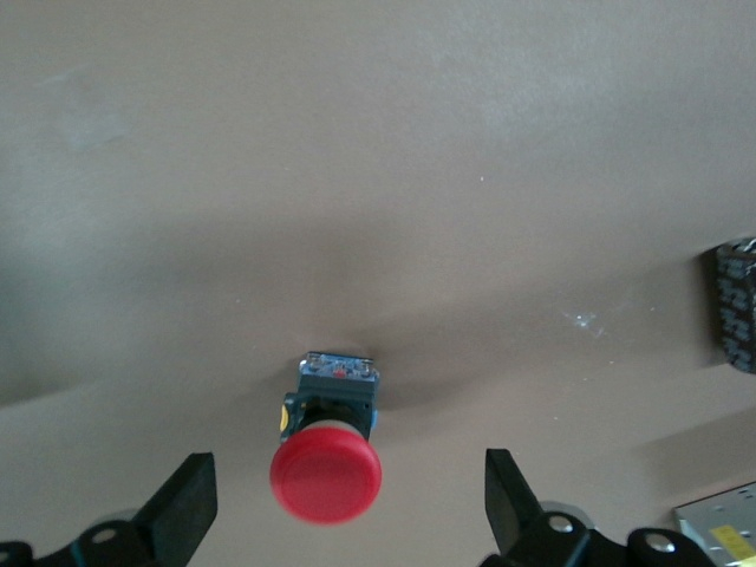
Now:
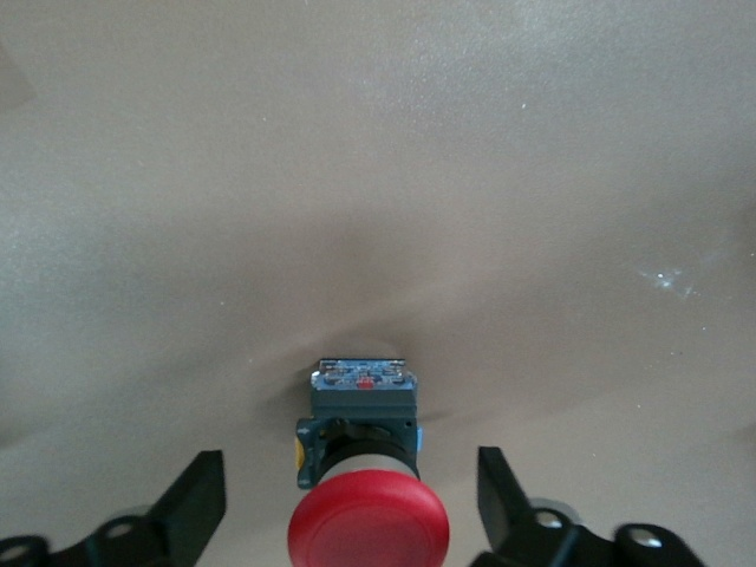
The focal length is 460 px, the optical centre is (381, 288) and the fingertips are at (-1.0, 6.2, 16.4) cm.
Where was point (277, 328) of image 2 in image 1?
[277, 324]
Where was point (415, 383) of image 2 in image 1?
[377, 377]
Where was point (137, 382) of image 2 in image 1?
[166, 353]
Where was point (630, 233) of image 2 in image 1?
[557, 282]
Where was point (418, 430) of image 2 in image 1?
[374, 412]
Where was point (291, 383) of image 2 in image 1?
[283, 367]
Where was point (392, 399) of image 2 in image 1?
[358, 387]
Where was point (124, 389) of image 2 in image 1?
[155, 358]
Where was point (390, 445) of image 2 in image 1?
[350, 417]
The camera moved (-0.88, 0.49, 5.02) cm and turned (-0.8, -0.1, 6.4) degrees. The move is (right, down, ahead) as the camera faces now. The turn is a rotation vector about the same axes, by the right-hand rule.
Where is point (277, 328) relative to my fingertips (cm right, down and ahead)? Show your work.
In image 1: (277, 324)
Lens distortion: small
With the camera's turn undone = (277, 324) rotated by (0.8, 0.1, -6.4) degrees = (282, 329)
Shift in x = 282 - 277 = 5 px, too small to triangulate
Depth by eye ~ 16.7 cm
Right of the camera = (x - centre x) * depth / focal length = (277 - 381) * 16.7 / 460 = -3.8 cm
Down from the camera = (y - centre y) * depth / focal length = (328 - 288) * 16.7 / 460 = 1.5 cm
Offset = (right, down, depth) - fingertips = (-3.8, 1.5, 16.7) - (-1.0, 6.2, 16.4) = (-2.8, -4.7, 0.3) cm
Between the fingers? no
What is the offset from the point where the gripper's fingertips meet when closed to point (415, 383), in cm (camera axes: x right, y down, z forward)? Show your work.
In image 1: (377, 377)
Lens distortion: small
With the camera's turn undone = (377, 377) rotated by (0.8, 0.1, -6.4) degrees = (387, 370)
Shift in x = 387 - 415 = -28 px
Pixels from centre = 387 - 381 = 6 px
Depth = (focal length * move right - pixels from centre * move ahead) / shift = (460 * (-0.88) - 6 * 5.02) / (-28) = (-404.8 - 30.12) / (-28) = -434.92 / (-28) = 15.5 cm
Right of the camera = (x - centre x) * depth / focal length = (415 - 381) * 15.5 / 460 = 1.1 cm
Down from the camera = (y - centre y) * depth / focal length = (383 - 288) * 15.5 / 460 = 3.2 cm
Offset = (right, down, depth) - fingertips = (1.1, 3.2, 15.5) - (-1.0, 6.2, 16.4) = (2.1, -3.0, -0.9) cm
Between the fingers? no
